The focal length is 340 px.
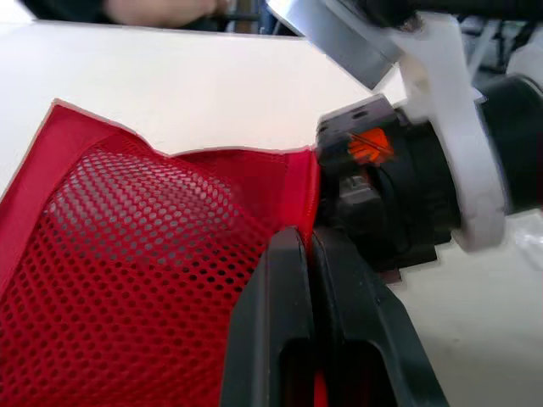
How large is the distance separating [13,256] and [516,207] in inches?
6.68

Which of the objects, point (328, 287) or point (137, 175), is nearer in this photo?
point (328, 287)

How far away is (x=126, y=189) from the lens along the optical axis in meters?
0.125

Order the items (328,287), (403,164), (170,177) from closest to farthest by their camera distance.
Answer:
(328,287) → (403,164) → (170,177)

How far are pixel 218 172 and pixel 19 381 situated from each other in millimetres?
90

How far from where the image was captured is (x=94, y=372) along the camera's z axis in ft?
0.304

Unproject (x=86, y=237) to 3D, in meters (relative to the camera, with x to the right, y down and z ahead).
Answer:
(-0.065, 0.011, 0.115)

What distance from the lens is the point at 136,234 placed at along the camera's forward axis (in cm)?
11.3

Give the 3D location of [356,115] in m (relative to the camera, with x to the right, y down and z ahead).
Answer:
(0.028, -0.030, 0.113)

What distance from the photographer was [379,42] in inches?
3.40

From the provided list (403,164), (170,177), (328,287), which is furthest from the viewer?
(170,177)

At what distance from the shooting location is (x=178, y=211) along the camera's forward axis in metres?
0.118

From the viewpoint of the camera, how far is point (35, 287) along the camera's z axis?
0.359ft

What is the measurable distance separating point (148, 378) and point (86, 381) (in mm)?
19

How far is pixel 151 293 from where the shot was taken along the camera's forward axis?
0.101 metres

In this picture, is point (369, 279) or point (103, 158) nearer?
point (369, 279)

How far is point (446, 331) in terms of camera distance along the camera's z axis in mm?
153

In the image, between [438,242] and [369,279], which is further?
[438,242]

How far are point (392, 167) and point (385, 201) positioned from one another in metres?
0.010

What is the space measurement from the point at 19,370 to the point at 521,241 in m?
0.247

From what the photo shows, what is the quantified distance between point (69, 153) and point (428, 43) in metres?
0.142

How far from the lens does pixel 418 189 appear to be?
9.7 centimetres

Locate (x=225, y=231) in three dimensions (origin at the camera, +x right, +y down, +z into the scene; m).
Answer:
(-0.016, 0.009, 0.113)
